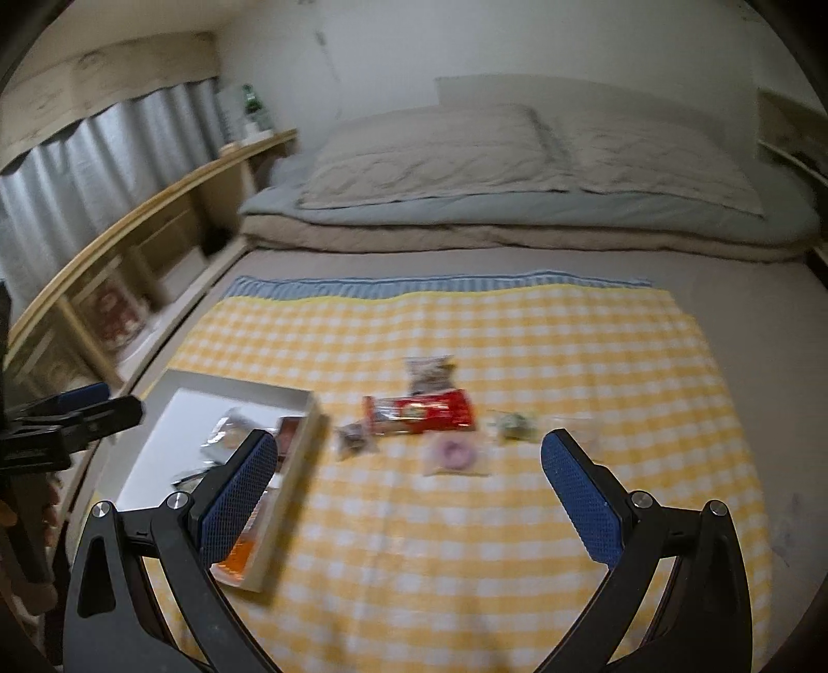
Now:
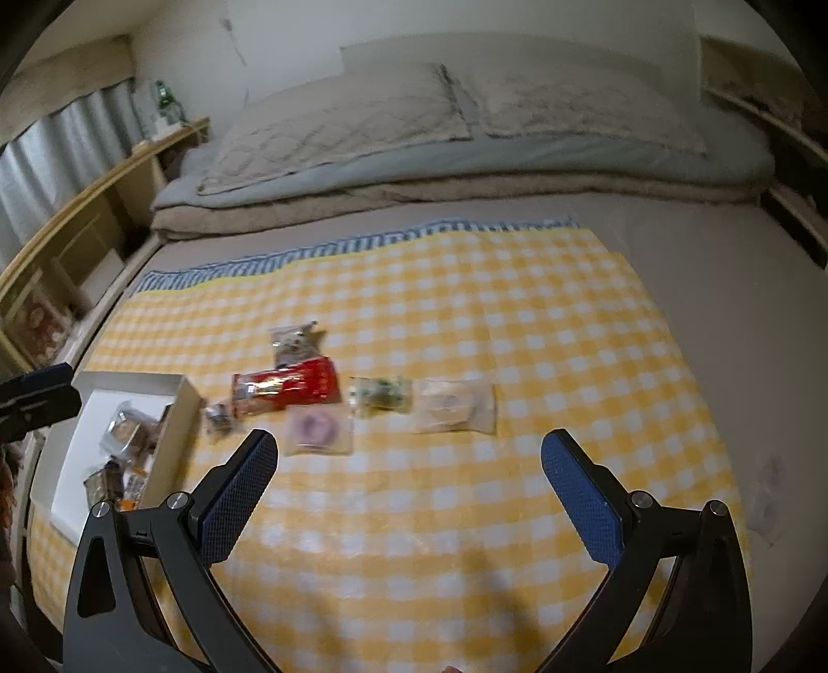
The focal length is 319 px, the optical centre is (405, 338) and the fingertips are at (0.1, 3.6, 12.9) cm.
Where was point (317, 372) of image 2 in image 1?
[456, 403]
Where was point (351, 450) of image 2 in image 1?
[489, 472]
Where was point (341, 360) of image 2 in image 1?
[474, 393]
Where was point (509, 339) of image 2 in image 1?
[611, 386]
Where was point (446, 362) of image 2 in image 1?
[563, 402]
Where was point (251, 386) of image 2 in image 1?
[394, 410]
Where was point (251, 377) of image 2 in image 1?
[391, 402]
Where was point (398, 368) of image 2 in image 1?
[524, 404]
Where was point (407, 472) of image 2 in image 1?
[537, 493]
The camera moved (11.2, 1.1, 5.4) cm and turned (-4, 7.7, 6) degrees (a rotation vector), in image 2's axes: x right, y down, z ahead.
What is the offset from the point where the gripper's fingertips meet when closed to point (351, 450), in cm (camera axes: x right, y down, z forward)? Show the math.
Same point in image 1: (489, 472)
Lens distortion: too large to triangulate
Depth by eye ~ 28.3 cm
Right of the camera ~ -5.0 cm
Down from the camera ~ 10.5 cm
Offset = (right, down, depth) - fingertips = (-5.0, 10.5, 28.3) - (0.1, 3.6, 12.9) = (-5.1, 6.9, 15.4) cm
Between the fingers? no
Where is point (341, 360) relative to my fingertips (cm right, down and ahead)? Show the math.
Same point in image 1: (474, 393)
Lens distortion: small
Corrected for the turn = (474, 393) rotated by (4, -7.7, -6) degrees = (434, 364)
Shift in x = 434 - 341 = 93 px
Pixels from centre = 434 - 405 = 29 px
Depth = (focal length * move right - pixels from centre * move ahead) / shift = (319 * 11.2 - 29 * 5.4) / 93 = (3572.8 - 156.6) / 93 = 3416.2 / 93 = 36.7 cm
Right of the camera = (x - centre x) * depth / focal length = (341 - 405) * 36.7 / 319 = -7.4 cm
Down from the camera = (y - centre y) * depth / focal length = (360 - 338) * 36.7 / 319 = 2.5 cm
Offset = (right, down, depth) - fingertips = (-7.4, 2.5, 36.7) - (0.1, 3.6, 12.9) = (-7.5, -1.1, 23.8) cm
Between the fingers? no
